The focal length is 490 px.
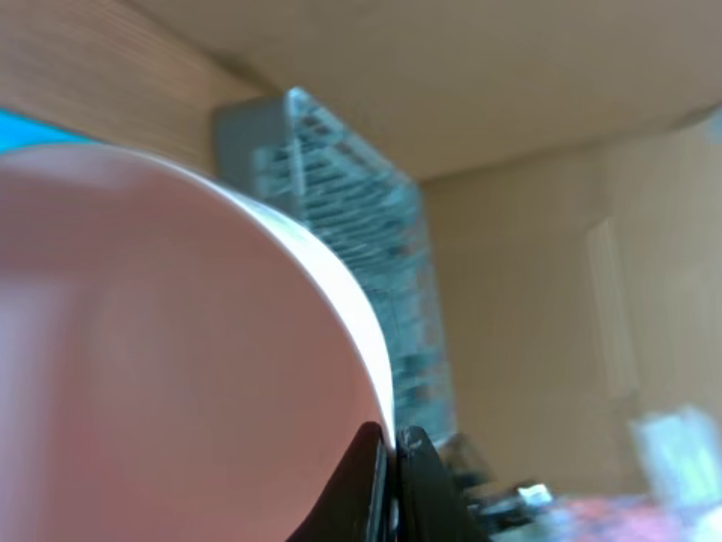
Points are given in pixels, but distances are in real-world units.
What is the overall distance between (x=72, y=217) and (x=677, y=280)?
45.64 inches

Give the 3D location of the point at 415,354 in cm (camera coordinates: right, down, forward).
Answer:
(10.4, 15.7, 91.5)

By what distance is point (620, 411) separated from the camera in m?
1.028

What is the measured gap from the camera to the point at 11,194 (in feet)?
0.368

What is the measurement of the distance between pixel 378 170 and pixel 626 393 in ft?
2.383

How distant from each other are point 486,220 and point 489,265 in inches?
4.23

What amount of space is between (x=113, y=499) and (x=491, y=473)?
1.129m

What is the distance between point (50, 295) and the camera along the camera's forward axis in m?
0.129

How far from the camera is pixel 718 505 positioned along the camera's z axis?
957 millimetres

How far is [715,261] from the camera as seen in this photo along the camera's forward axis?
981 millimetres

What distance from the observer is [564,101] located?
0.837m

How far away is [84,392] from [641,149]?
117.8 centimetres

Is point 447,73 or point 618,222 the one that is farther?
point 618,222

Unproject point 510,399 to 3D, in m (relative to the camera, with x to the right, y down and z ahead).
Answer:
(0.347, 0.298, 1.109)

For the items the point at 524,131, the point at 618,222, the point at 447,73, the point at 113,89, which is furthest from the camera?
the point at 618,222

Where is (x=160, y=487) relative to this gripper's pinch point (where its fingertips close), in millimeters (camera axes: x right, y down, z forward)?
(-59, 24, 40)

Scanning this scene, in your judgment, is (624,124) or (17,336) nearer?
(17,336)

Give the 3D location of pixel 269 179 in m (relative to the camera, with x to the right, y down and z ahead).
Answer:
(-0.099, -0.100, 0.545)

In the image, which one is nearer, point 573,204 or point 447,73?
point 447,73

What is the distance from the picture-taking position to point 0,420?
0.407 ft

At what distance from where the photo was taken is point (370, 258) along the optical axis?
809 mm

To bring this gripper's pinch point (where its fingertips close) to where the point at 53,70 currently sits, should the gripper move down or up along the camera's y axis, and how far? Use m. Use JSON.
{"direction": "up", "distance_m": 0.195}

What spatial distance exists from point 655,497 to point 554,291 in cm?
48.6

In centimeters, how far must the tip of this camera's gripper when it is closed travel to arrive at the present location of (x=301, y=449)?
4.4

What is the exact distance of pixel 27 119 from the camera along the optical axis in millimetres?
377

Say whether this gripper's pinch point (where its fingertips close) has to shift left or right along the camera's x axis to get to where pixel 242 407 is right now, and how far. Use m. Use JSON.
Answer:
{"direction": "left", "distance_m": 0.037}

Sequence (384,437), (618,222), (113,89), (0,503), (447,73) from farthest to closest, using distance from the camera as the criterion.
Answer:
(618,222) > (447,73) > (113,89) > (0,503) > (384,437)
